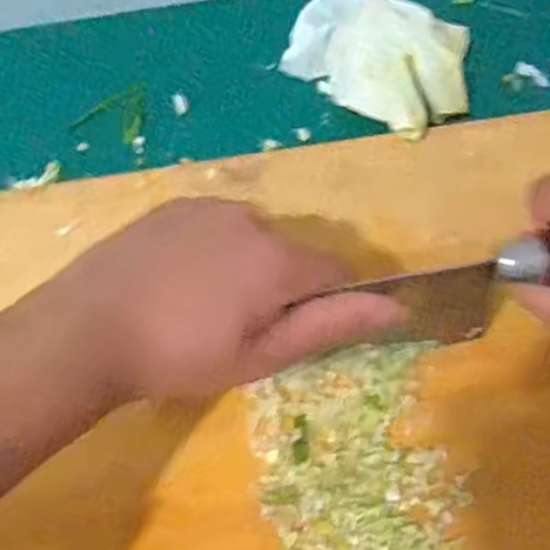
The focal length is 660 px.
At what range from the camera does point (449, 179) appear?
0.408 meters

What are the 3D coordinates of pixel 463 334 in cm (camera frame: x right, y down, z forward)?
(9.7, 3.0, 33.2)

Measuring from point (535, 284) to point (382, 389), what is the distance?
0.100 metres

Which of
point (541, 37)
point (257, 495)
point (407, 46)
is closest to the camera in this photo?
point (257, 495)

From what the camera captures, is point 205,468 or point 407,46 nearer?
point 205,468

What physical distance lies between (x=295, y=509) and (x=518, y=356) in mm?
138

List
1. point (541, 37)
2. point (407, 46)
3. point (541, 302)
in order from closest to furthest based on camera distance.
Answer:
1. point (541, 302)
2. point (407, 46)
3. point (541, 37)

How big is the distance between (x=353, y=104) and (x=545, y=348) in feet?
0.669

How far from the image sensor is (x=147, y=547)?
0.312m

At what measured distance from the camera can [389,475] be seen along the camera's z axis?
12.33 inches

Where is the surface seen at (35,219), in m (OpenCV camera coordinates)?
(-0.149, -0.034, 0.427)

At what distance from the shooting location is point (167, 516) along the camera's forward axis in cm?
31.7

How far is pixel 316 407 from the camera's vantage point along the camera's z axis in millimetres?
335

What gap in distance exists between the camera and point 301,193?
0.408m

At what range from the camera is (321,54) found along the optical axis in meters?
0.476

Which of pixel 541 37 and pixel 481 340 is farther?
pixel 541 37

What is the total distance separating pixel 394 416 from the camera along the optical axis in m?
0.327

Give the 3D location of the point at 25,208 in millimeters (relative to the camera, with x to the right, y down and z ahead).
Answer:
(-157, -41, 432)

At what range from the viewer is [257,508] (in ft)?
1.030

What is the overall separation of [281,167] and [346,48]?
0.322 feet

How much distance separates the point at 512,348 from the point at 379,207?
12.1 centimetres

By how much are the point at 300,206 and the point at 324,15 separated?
159mm
